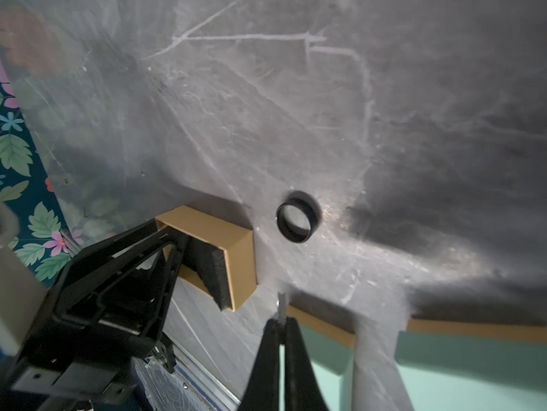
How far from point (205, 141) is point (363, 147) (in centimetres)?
10.2

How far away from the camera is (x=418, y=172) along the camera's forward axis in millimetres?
90

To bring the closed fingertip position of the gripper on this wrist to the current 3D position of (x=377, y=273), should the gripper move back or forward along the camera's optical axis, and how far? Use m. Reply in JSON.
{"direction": "forward", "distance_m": 0.019}

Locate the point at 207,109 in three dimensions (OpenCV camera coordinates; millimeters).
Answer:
(-41, -56, 143)

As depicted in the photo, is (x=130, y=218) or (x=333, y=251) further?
(x=130, y=218)

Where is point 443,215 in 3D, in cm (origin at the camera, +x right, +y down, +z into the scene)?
(6.7, 0.4, 9.1)

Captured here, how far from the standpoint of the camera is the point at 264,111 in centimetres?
12.0

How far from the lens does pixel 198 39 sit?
12.8 centimetres

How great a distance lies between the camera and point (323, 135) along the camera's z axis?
0.106m

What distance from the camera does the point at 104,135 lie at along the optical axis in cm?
24.2

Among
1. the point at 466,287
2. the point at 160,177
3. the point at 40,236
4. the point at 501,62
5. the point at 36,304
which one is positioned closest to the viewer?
the point at 501,62

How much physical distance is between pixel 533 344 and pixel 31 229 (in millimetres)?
754

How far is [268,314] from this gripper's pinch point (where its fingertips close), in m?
0.091

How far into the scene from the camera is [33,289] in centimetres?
15.4

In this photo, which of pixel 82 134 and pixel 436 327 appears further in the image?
pixel 82 134

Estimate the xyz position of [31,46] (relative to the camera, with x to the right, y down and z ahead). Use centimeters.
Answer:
(-28.5, -17.4, 27.0)

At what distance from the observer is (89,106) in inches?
9.35

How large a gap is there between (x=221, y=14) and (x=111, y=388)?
21.5 cm

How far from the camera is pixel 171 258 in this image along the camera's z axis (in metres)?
0.183

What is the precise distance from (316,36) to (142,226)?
0.185m

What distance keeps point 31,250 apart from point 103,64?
55.3 cm

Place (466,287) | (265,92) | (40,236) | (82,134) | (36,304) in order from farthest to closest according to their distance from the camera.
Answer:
(40,236)
(82,134)
(36,304)
(265,92)
(466,287)

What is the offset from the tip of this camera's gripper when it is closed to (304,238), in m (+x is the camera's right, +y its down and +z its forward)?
(0.016, -0.032, 0.032)

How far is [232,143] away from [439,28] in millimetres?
105

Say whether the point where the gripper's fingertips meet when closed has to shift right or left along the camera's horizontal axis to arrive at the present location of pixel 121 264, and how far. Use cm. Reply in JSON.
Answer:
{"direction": "left", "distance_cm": 10.5}

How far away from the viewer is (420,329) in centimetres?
10.4

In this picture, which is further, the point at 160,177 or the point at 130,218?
the point at 130,218
